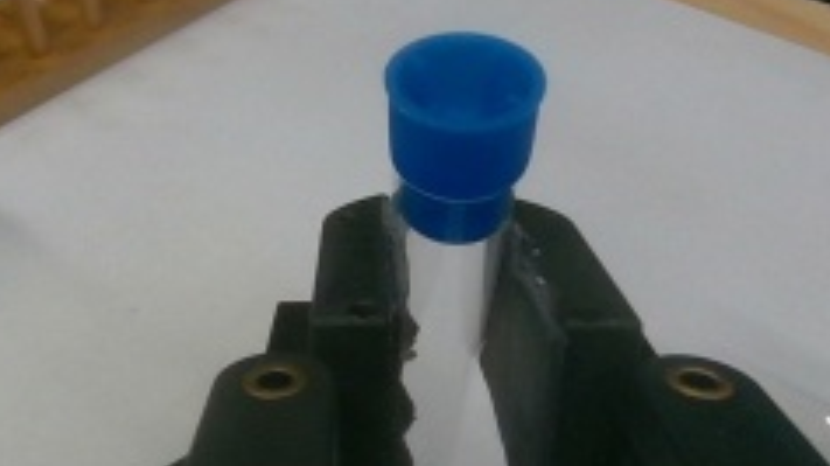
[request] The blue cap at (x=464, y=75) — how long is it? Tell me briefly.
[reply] About 2.1 cm, I think.
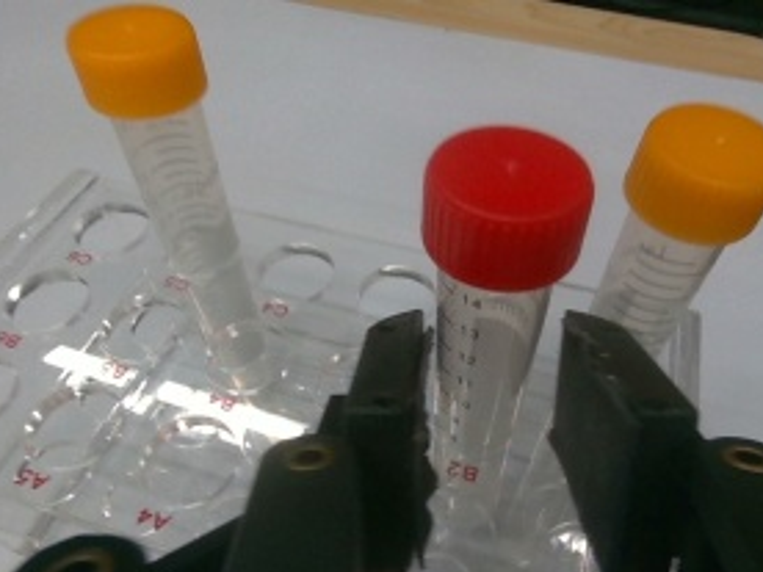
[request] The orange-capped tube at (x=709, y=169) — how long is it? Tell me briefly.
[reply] About 3.6 cm, I think.
